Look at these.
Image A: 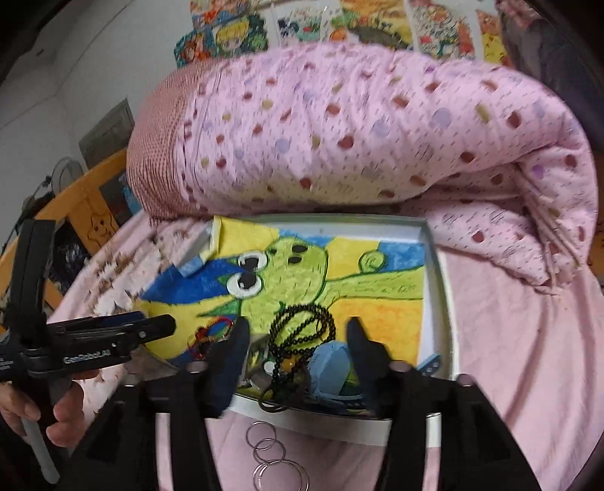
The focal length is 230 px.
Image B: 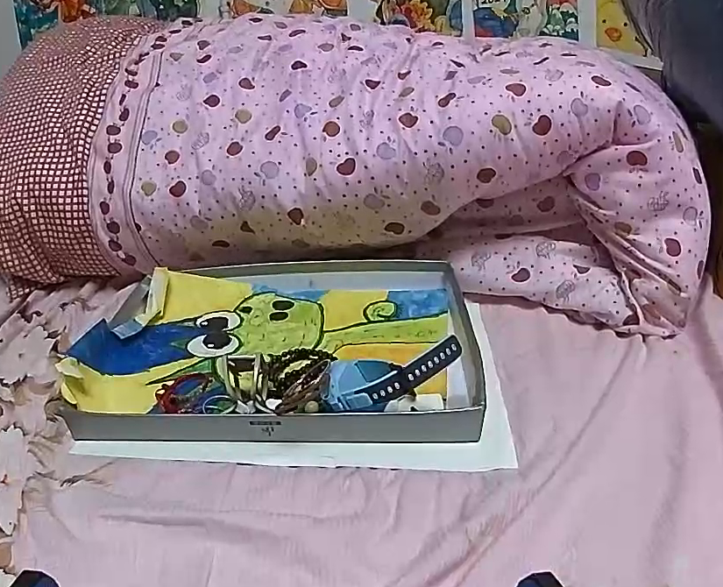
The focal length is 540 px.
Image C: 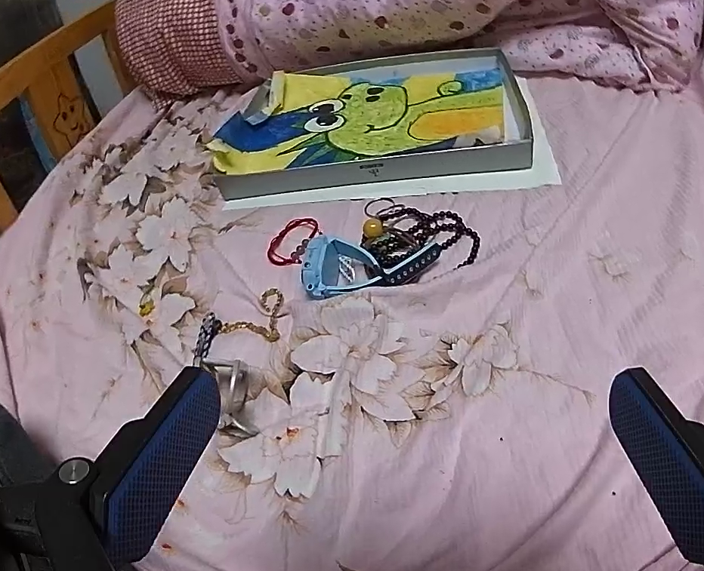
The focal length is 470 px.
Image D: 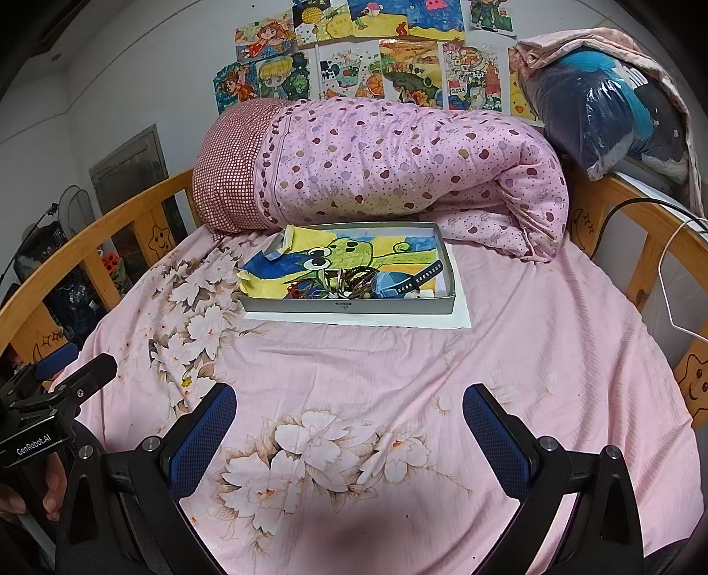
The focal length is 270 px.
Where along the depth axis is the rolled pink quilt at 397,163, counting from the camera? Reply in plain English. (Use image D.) Roughly 0.46 meters.
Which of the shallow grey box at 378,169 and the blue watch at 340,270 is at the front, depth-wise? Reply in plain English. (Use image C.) The blue watch sits closer.
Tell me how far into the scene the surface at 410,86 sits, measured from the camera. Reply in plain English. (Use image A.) Estimated at 0.18 meters.
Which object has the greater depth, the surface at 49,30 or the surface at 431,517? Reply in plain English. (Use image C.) The surface at 49,30, it's more distant.
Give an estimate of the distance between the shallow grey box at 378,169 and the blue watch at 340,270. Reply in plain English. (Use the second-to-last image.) Close to 0.13 meters.
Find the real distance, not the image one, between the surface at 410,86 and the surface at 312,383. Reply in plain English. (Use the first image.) I'd say 0.31 meters.
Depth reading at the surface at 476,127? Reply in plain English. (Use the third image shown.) Around 0.50 meters.
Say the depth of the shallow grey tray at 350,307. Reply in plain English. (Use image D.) The depth is 0.40 meters.
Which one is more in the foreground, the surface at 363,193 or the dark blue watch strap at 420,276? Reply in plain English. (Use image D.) It looks like the dark blue watch strap at 420,276 is nearer.
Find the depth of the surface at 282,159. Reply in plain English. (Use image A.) Depth: 0.27 meters.
